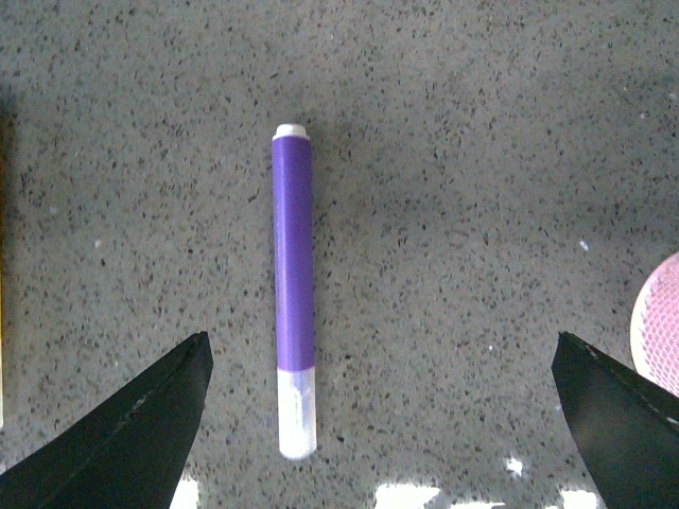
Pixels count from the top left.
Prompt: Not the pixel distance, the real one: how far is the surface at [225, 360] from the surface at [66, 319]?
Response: It comes to 6.8cm.

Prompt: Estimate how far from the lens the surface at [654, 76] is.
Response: Somewhere near 18.8cm.

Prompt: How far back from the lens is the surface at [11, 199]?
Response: Around 17.3cm.

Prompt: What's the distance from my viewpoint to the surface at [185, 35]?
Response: It's 17.7cm away.

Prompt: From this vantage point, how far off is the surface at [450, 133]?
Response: It's 18.3cm away.

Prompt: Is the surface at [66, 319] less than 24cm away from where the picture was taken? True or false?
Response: True

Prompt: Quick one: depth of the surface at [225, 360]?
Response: 17.7cm or so.

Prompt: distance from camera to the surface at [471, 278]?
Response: Its depth is about 18.3cm.

